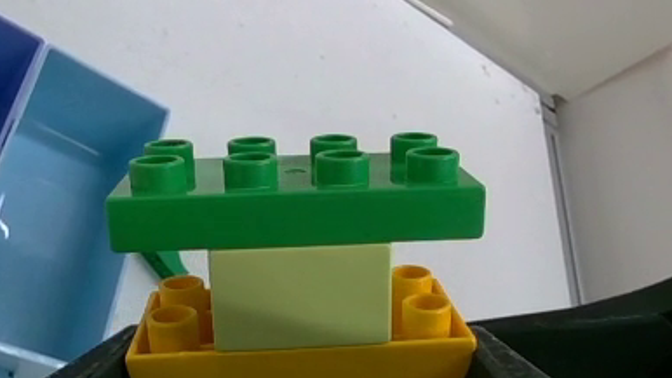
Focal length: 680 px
If the pale lime block at (312, 297) were picked up and set down at the light blue bin at (30, 297), which way would it have moved across the image: left or right? Left
would the pale lime block at (312, 297) travel farther from the camera or closer to it on its way to the light blue bin at (30, 297)? Farther
